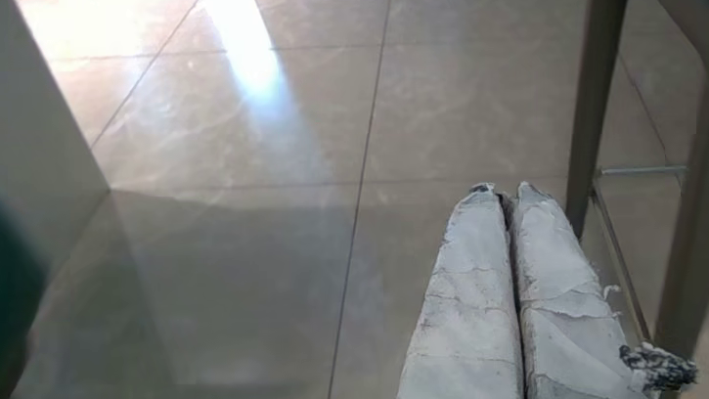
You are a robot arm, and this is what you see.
Query: From the camera, how far is the spot at pixel <243, 112>?
A) 1.555 m B) 2.537 m
Result: A
Query: How far from the camera would you say the spot at pixel <637, 26> is?
A) 3.288 m B) 1.674 m
Result: B
Query: depth of the spot at pixel <285, 263>
A) 0.710 m B) 1.134 m
Result: B
Query: How far is the spot at pixel <296, 231> from where the picture was taken?
A) 2.348 m B) 1.197 m C) 0.610 m
Result: B
Query: what is distance of the spot at pixel <259, 251> to the camera
A) 2.000 m B) 1.166 m C) 0.680 m D) 3.430 m
Result: B
Query: camera to the spot at pixel <192, 208> distance pls
A) 1.291 m B) 2.632 m
Result: A
Query: Distance of the spot at pixel <192, 208> relative to the spot at pixel <243, 112>?
A) 2.592 m B) 0.348 m C) 1.328 m D) 0.680 m
Result: B
